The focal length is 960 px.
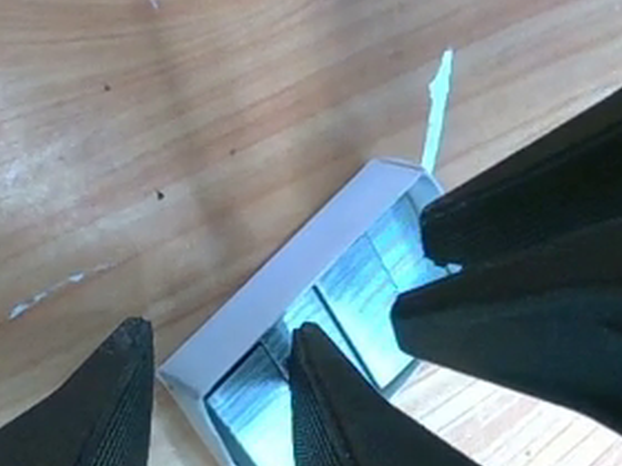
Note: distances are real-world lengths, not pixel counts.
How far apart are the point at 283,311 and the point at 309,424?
0.04m

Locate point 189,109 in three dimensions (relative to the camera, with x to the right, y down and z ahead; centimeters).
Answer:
(-1.9, -1.9, 14.9)

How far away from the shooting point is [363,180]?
168 mm

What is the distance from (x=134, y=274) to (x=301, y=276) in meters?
0.03

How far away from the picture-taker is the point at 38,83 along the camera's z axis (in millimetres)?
134

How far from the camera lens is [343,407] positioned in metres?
0.11

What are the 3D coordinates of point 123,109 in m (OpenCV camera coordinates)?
(-0.028, -0.018, 0.142)

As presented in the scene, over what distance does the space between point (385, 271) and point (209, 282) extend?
2.9 centimetres

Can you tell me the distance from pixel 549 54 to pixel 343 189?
59 mm

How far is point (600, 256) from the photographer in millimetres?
113

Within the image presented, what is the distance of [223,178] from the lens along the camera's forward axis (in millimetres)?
155

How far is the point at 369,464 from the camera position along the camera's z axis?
0.294 ft

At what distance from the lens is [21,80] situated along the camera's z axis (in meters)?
0.13

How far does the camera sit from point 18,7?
130 millimetres

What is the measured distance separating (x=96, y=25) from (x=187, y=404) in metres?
0.06

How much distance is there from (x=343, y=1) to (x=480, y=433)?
0.10m

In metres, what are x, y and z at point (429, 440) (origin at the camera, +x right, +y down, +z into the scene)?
(0.012, 0.021, 0.100)

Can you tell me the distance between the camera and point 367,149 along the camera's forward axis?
0.17 metres
